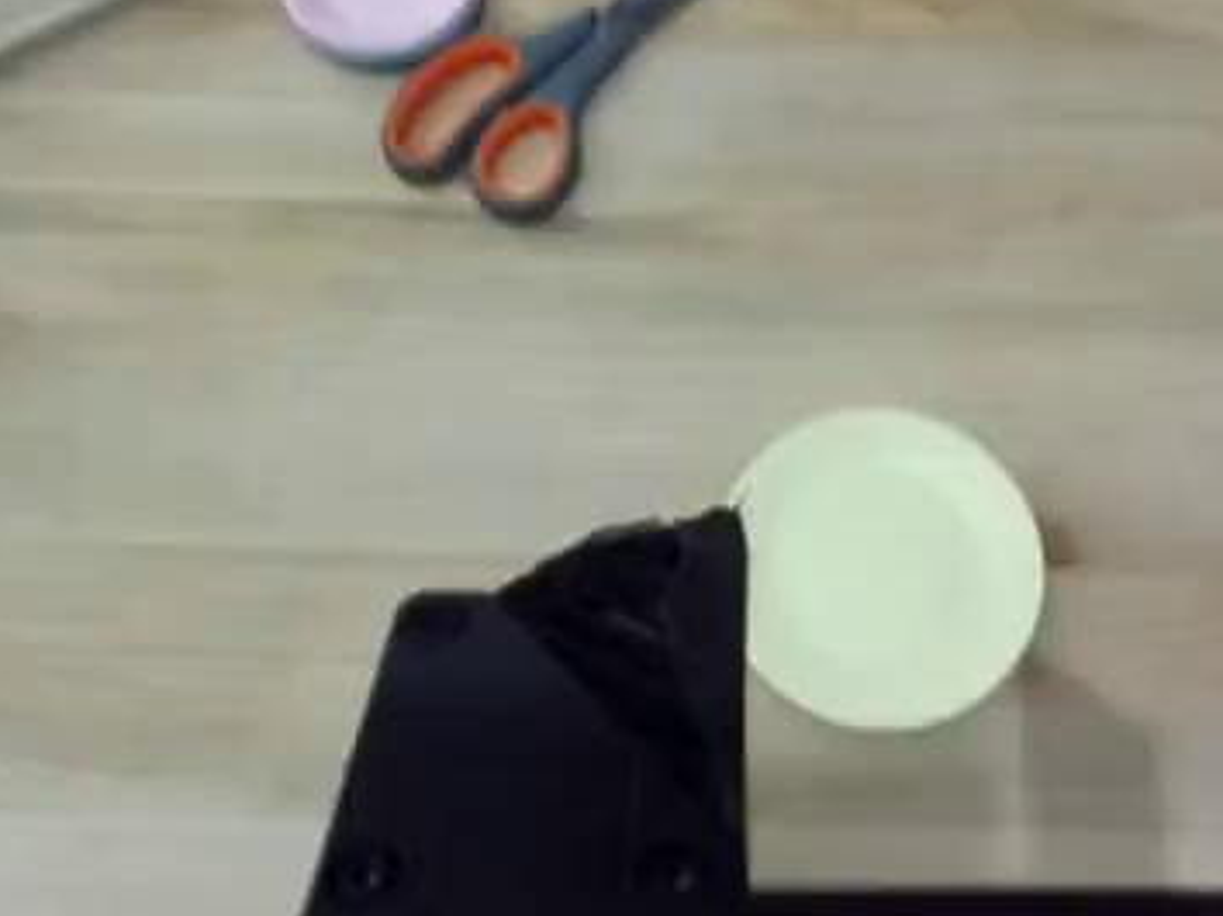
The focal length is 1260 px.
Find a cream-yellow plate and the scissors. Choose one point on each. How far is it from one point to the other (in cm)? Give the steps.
Cream-yellow plate: at (899, 575), depth ≈ 44.6 cm
Scissors: at (492, 105), depth ≈ 49.0 cm
Gap across the image ≈ 23.5 cm
Depth gap = 49.0 - 44.6 = 4.4 cm
Distance = sqrt(gap across the image^2 + depth gap^2) = sqrt(23.5^2 + 4.4^2) = 23.9 cm
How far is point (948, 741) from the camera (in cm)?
42.9
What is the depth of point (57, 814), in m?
0.414
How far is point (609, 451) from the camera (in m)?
0.458
